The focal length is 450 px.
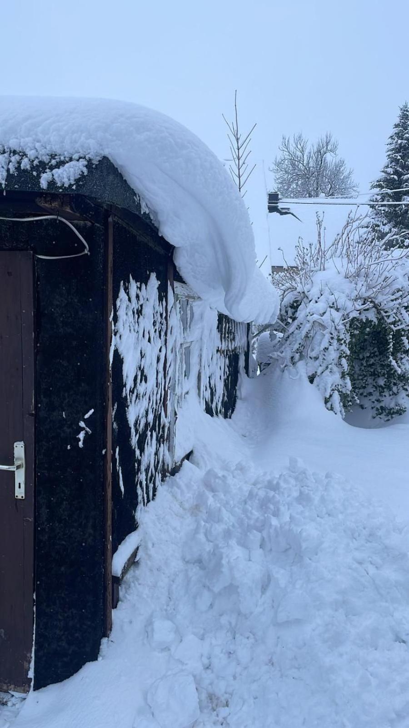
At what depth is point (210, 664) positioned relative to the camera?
2.31 meters

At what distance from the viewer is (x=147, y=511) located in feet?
10.2

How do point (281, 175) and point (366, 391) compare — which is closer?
point (366, 391)

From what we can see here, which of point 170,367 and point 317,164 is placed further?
point 317,164

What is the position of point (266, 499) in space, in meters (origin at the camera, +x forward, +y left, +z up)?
(3.31, -0.45, -0.98)

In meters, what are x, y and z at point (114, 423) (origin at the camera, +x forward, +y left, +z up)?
(2.44, 0.48, -0.32)

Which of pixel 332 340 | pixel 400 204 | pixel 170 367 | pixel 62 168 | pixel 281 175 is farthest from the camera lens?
pixel 281 175

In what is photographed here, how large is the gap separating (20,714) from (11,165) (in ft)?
8.11

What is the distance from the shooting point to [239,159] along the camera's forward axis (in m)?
11.8

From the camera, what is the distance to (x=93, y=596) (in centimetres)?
224

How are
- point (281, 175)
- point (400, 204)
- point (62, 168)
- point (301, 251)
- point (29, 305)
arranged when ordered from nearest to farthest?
point (62, 168) → point (29, 305) → point (301, 251) → point (400, 204) → point (281, 175)

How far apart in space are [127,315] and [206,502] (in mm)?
1747

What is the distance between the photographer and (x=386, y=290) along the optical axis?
675 cm

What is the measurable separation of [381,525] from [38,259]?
2.64 metres

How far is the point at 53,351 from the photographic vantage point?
218cm

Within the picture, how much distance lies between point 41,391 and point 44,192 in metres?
0.92

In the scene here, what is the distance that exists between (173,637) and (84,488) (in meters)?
0.94

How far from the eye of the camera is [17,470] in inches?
88.1

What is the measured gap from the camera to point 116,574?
92.2 inches

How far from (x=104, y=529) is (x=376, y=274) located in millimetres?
5950

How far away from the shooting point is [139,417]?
291 cm

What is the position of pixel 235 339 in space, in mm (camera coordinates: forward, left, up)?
(7668, -518, 418)

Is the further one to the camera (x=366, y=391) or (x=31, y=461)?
(x=366, y=391)
